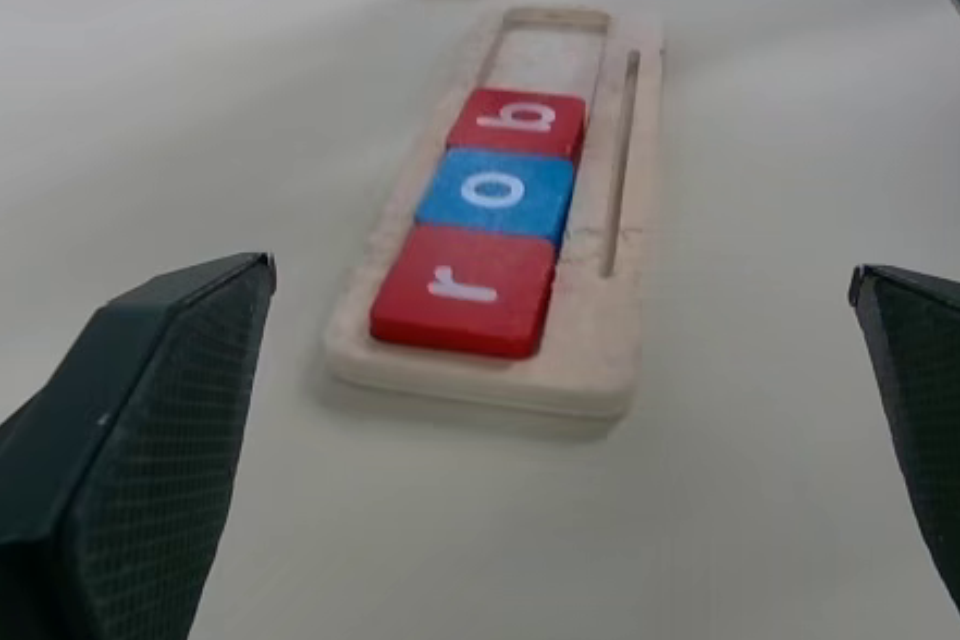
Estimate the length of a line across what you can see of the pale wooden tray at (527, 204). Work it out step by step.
True size ≈ 5.8 cm
Opposite edges: (394, 186), (649, 222)
Apparent size = √((649 − 394)² + (222 − 186)²) = 258 px
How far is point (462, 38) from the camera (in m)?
0.278
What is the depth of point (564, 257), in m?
0.168
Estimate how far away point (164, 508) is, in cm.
6.9
